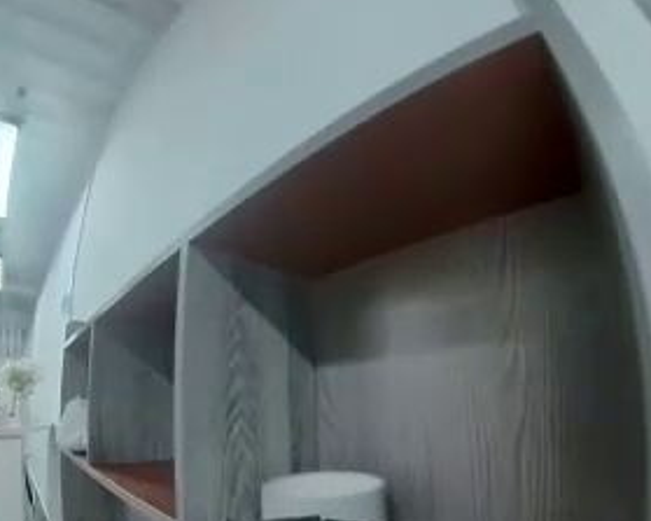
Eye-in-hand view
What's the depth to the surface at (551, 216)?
~22.1 centimeters
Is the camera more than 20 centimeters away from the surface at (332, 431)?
yep
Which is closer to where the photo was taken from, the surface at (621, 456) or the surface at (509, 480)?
the surface at (621, 456)
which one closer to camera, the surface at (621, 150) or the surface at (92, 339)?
the surface at (621, 150)
